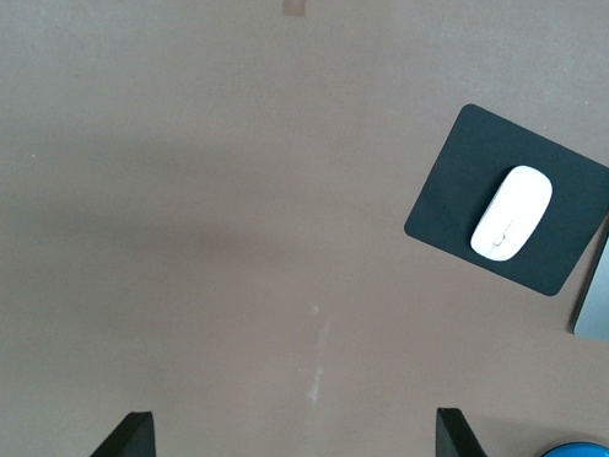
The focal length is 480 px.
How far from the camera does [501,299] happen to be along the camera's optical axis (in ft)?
1.875

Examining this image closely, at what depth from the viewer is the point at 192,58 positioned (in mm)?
525

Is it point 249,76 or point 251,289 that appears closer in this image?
point 249,76

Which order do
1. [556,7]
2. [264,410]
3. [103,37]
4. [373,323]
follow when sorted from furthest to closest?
[264,410] → [373,323] → [103,37] → [556,7]

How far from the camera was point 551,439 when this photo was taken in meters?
0.620

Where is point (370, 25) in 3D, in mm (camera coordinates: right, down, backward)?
(69, -214, -500)

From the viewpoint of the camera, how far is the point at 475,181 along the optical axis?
53.5 centimetres

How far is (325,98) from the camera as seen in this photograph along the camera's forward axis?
525 millimetres

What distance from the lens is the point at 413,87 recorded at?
1.686 ft

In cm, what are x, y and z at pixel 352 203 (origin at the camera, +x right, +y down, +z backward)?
(5.7, -2.9, -55.4)

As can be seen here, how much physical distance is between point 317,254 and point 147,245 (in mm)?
207

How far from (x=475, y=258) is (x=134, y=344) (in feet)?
1.472

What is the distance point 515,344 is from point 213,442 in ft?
1.413

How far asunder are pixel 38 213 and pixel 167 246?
16.0 centimetres

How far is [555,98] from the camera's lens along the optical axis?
50.4 cm

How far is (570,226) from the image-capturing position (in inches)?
21.28

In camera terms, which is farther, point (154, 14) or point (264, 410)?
point (264, 410)

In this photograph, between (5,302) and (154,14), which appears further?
(5,302)

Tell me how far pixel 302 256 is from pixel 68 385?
375mm

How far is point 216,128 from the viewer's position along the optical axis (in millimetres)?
543

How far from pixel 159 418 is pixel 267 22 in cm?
52.8

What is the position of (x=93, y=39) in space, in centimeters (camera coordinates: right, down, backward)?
(-22.8, -20.4, -52.8)

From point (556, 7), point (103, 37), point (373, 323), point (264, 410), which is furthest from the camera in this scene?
point (264, 410)
